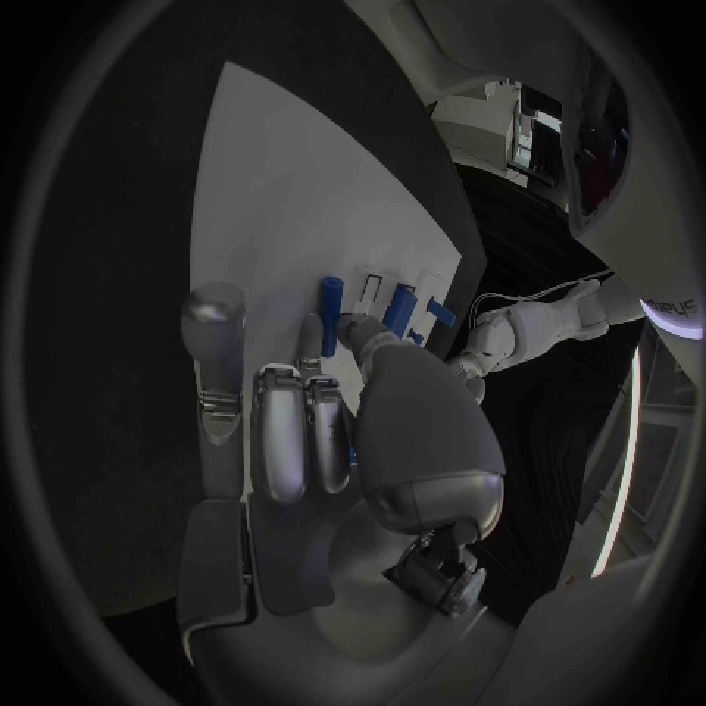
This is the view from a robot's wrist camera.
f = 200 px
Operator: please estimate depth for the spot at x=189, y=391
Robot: 3.9 inches
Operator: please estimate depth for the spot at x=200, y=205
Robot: 2.4 inches
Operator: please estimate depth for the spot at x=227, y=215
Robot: 2.8 inches
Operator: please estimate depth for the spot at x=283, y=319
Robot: 4.9 inches
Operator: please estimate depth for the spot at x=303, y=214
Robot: 3.9 inches
